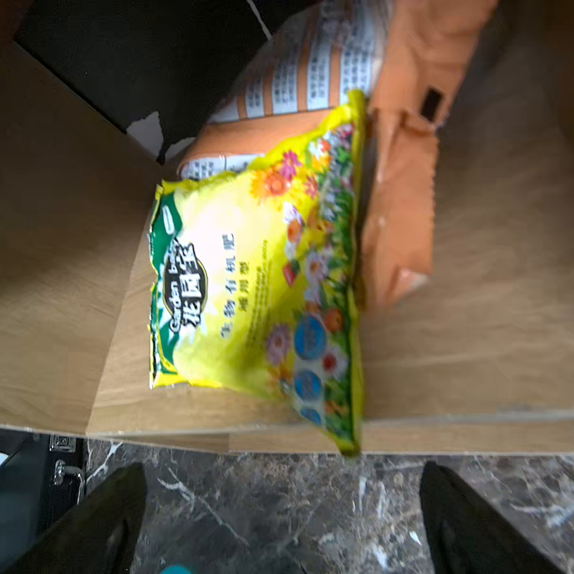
Query: Break down the path from the hand to the yellow fertilizer bag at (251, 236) into its three gripper-frame parts.
A. left by 1.2 cm; down by 4.7 cm; forward by 7.2 cm
B. left by 1.2 cm; up by 4.7 cm; forward by 7.2 cm
Result: B.
